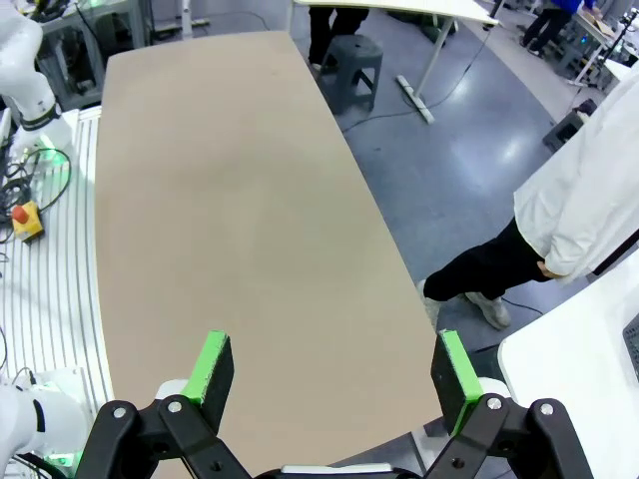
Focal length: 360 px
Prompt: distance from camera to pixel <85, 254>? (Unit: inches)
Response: The depth is 29.6 inches.

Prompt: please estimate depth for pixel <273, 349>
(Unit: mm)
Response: The depth is 606 millimeters.

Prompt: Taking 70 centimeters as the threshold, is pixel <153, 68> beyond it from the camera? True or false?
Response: True.

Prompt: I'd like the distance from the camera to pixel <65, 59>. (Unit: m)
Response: I'd say 1.730 meters.

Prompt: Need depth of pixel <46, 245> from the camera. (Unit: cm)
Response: It's roughly 74.0 centimeters from the lens.

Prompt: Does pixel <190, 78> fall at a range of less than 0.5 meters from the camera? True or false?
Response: False.

